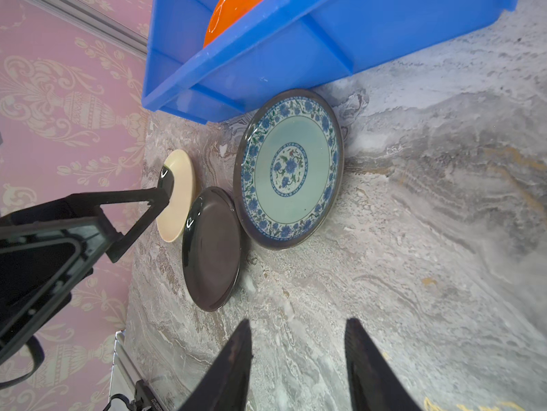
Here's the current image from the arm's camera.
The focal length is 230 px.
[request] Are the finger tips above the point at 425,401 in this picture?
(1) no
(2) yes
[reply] 2
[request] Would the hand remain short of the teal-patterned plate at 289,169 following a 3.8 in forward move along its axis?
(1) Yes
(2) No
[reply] 1
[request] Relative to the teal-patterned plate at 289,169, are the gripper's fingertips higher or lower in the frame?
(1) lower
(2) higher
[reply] 1
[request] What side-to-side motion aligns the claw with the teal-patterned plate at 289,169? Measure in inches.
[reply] left by 0.3 in
